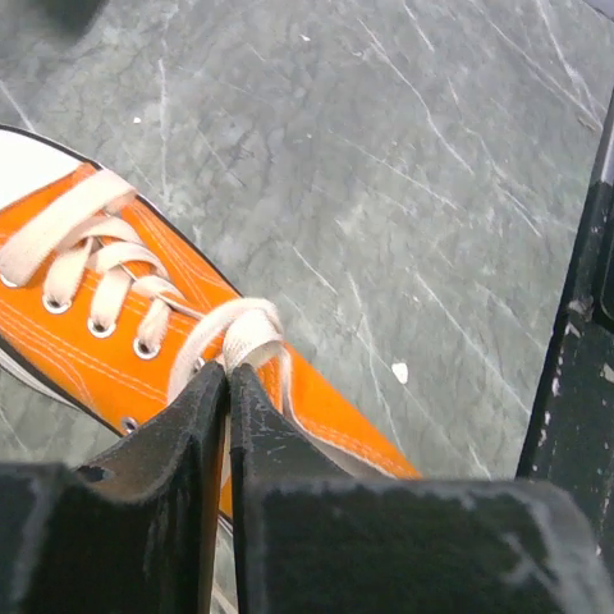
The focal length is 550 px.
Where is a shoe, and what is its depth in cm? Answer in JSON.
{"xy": [77, 291], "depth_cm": 18.4}
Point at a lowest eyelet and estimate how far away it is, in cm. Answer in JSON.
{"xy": [99, 331], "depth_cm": 18.4}
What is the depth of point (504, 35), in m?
0.415
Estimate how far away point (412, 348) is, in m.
0.274
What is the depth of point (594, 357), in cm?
30.8
